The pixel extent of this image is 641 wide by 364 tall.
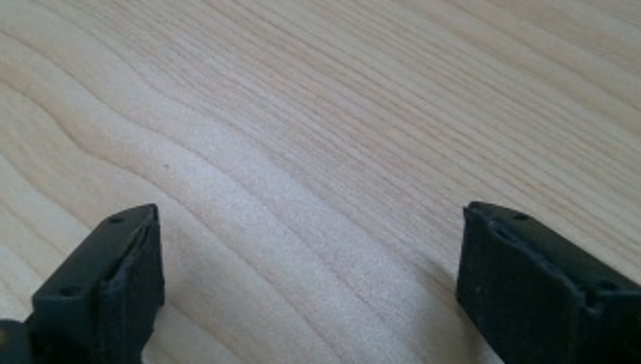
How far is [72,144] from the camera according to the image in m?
0.121

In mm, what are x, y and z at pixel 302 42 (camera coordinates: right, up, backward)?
(-6, 44, -151)

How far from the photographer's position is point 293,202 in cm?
11.9

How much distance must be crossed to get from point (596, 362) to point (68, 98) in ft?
0.445

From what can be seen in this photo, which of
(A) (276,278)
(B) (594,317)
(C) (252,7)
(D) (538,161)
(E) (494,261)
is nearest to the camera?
(B) (594,317)

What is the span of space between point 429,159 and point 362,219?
27 millimetres

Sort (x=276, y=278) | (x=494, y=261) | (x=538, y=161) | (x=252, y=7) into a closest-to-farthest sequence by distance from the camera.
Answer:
(x=494, y=261) → (x=276, y=278) → (x=538, y=161) → (x=252, y=7)

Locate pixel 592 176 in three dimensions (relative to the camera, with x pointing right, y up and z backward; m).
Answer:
(0.071, 0.001, -0.133)

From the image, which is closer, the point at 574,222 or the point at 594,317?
the point at 594,317

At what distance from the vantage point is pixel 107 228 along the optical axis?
0.079 meters

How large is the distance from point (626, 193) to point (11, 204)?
158 mm

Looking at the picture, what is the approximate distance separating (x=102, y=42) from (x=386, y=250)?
0.351ft

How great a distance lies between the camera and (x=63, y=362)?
5.9 centimetres

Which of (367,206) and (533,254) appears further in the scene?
(367,206)

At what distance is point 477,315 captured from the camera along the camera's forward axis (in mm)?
97

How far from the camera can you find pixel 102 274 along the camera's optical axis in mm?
63

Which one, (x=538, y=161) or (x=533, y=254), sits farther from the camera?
(x=538, y=161)

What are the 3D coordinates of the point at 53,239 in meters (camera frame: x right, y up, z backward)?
(-0.065, -0.014, -0.106)

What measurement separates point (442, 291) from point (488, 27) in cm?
9.5

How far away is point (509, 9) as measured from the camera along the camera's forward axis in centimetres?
16.8

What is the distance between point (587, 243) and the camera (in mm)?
122

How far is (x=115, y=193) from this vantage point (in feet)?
0.376

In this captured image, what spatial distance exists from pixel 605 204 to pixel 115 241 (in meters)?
0.119
